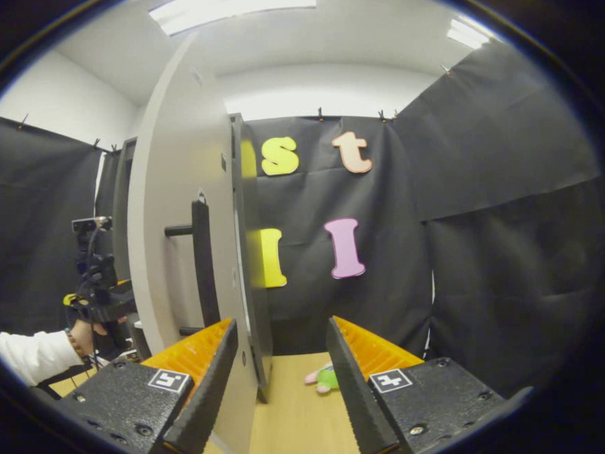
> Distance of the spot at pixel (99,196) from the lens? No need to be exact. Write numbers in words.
ninety-three centimetres
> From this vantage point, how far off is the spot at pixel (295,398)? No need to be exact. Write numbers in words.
fifty-two centimetres
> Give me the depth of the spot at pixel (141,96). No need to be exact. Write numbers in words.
one hundred twenty-nine centimetres
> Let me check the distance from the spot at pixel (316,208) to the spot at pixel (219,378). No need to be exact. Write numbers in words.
one hundred one centimetres
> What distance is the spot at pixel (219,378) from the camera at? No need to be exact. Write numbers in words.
eight centimetres
